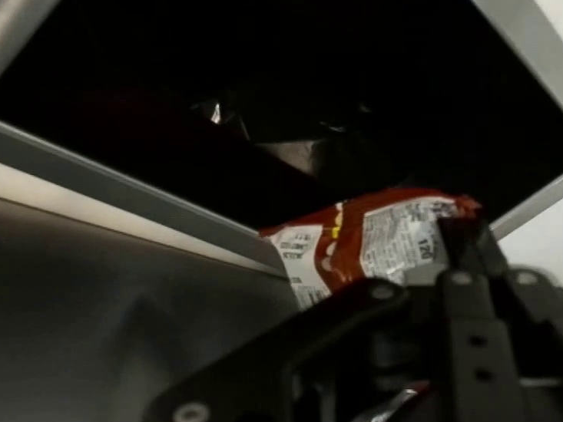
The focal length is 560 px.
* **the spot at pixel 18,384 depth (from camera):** 21.8 cm
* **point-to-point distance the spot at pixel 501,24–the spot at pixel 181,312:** 19.7 cm
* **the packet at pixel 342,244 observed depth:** 17.2 cm
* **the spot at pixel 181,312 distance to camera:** 28.1 cm
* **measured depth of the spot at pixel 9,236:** 24.4 cm
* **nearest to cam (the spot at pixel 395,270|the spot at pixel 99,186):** the spot at pixel 395,270
